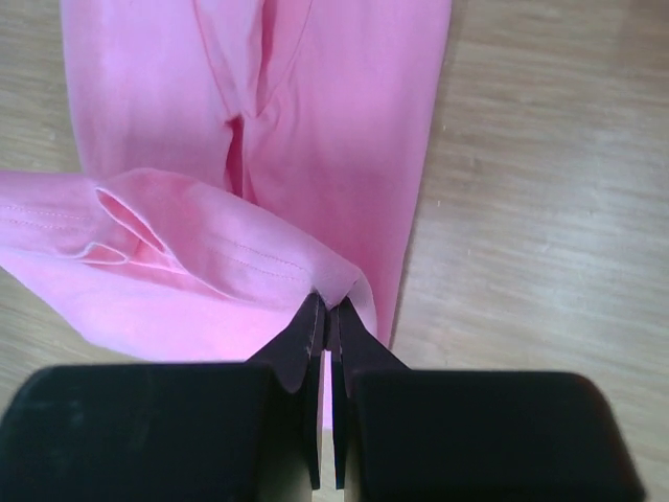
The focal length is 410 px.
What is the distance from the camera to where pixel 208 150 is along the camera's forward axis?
0.230 m

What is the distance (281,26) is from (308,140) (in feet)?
0.183

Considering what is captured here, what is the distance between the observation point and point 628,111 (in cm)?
17.5

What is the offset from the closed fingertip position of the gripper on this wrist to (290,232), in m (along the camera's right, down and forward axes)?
(-0.015, -0.025, 0.010)

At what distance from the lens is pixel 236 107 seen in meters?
0.217

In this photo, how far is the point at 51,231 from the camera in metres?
0.195

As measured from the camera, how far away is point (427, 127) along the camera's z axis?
0.200 meters

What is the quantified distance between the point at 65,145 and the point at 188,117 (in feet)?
0.374

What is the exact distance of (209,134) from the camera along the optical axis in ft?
0.746

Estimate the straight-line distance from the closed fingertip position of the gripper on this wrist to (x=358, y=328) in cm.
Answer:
4.7

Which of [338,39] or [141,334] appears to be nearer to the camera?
[338,39]

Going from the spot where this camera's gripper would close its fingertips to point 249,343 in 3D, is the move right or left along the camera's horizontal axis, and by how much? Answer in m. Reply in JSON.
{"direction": "left", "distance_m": 0.047}

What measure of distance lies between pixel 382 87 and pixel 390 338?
0.479 ft

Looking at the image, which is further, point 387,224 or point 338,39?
point 387,224

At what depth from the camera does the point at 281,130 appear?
218mm

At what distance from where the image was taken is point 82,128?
25.5 centimetres

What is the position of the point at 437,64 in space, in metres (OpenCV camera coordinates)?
(0.047, -0.086, 0.189)

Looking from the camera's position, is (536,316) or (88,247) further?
(536,316)

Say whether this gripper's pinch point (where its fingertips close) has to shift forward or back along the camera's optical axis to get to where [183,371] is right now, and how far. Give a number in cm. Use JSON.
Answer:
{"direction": "back", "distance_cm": 11.5}

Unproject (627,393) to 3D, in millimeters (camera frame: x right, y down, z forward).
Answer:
(160, 78, 222)

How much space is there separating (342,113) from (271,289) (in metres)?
0.099

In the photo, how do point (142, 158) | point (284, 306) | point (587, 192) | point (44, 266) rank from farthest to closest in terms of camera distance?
1. point (142, 158)
2. point (44, 266)
3. point (587, 192)
4. point (284, 306)

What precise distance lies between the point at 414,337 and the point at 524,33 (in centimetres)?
16.8

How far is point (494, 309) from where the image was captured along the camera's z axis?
0.745 feet

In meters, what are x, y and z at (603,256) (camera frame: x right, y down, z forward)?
(0.132, 0.003, 0.200)

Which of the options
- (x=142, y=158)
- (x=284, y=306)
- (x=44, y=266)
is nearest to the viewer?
(x=284, y=306)
